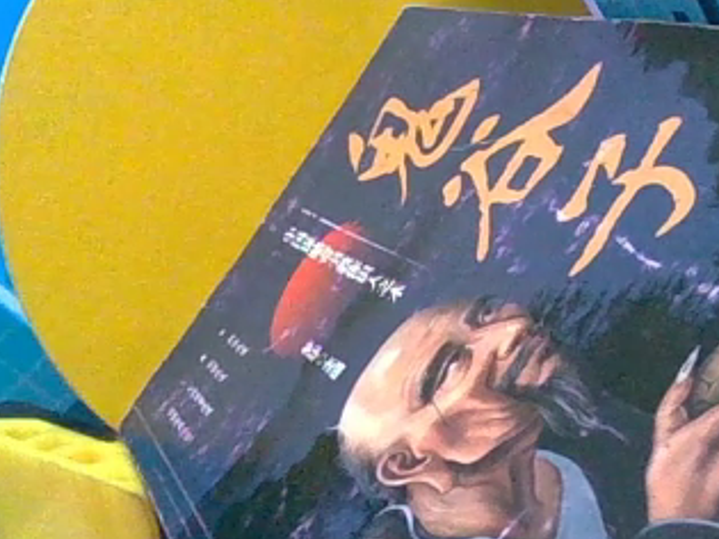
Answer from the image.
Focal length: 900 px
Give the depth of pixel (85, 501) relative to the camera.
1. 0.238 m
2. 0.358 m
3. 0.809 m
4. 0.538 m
1
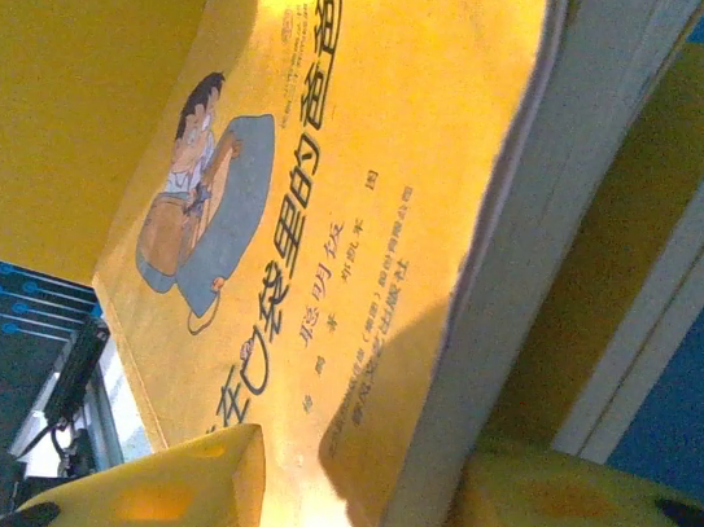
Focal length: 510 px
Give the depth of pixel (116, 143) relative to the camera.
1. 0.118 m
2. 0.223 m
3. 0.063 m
2
